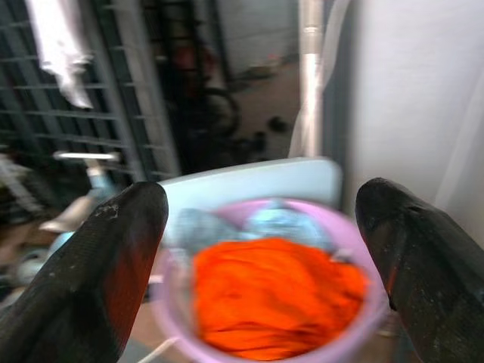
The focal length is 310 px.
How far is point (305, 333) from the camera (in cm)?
38.3
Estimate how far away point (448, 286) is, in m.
0.061
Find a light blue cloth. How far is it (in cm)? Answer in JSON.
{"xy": [200, 230], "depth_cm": 55.6}
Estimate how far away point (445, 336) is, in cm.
6.3
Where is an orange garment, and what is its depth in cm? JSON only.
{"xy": [274, 299], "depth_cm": 41.2}
